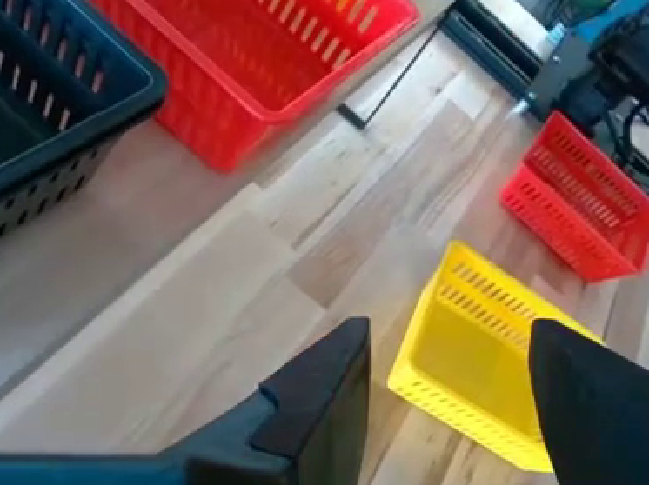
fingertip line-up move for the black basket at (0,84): Left: 15.1 cm; up: 4.3 cm
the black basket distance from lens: 19.2 cm
